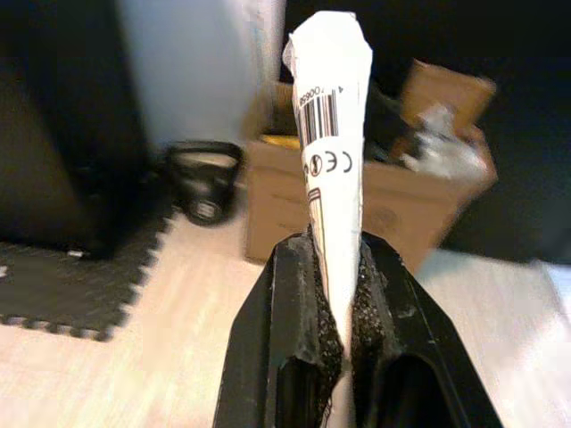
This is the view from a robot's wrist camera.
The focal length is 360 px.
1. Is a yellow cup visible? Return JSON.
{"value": false}
2. Estimate how far from the lens the white barcoded wrapper is. In m, please. Round it. Return JSON.
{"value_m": 0.08}
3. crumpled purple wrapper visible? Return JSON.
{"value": false}
